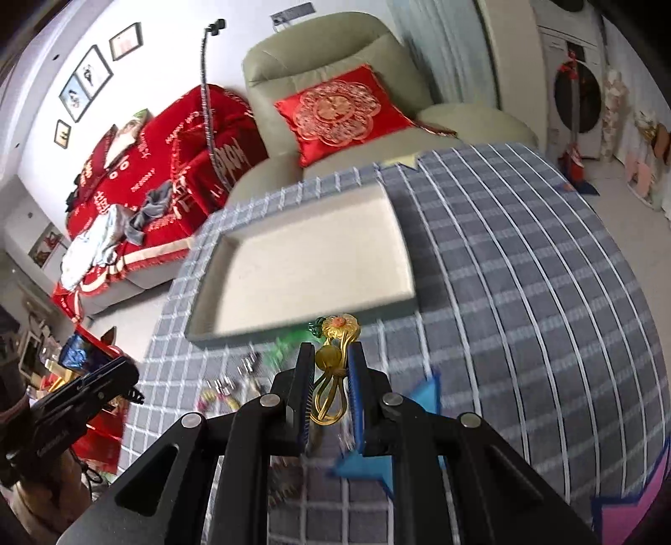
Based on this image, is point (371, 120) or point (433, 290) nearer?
point (433, 290)

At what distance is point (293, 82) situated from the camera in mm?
852

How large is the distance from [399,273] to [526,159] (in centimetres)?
35.1

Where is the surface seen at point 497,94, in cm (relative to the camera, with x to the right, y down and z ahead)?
(64.1, -72.8, 61.3)

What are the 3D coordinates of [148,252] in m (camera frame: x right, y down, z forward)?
(-0.934, -0.175, 1.094)

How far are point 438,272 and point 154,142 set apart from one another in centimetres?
183.3

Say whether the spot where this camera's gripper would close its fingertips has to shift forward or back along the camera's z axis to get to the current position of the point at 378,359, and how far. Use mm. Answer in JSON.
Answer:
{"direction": "forward", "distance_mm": 107}

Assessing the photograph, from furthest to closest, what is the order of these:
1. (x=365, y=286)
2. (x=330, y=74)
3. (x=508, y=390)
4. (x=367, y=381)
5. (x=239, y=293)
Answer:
(x=330, y=74)
(x=239, y=293)
(x=365, y=286)
(x=508, y=390)
(x=367, y=381)

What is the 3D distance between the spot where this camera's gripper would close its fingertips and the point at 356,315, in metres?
0.121

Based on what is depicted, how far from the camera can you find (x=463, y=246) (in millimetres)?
273

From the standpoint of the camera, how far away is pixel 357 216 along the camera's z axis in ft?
1.203

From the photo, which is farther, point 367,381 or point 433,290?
point 433,290

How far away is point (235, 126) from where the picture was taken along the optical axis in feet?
3.741

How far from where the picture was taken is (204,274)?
371 mm

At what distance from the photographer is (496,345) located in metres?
0.197

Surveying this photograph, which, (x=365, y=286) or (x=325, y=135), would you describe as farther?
(x=325, y=135)

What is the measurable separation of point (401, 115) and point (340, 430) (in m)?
0.927

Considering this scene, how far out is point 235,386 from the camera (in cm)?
27.1

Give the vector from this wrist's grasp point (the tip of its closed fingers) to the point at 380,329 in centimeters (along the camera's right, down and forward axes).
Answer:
(5.1, 0.7, 12.4)

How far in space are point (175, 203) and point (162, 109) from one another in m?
1.174

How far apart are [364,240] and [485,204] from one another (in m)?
0.182

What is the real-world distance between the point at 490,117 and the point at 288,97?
0.765 meters

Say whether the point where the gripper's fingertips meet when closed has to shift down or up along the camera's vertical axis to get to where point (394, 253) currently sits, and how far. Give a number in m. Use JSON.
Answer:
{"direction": "up", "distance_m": 0.076}

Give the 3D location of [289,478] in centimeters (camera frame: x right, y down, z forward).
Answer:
(-3.6, 17.8, 18.9)

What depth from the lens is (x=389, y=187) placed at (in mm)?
391

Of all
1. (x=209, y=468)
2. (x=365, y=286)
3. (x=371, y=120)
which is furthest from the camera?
(x=371, y=120)

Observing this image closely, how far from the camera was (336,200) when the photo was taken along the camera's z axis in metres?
0.379
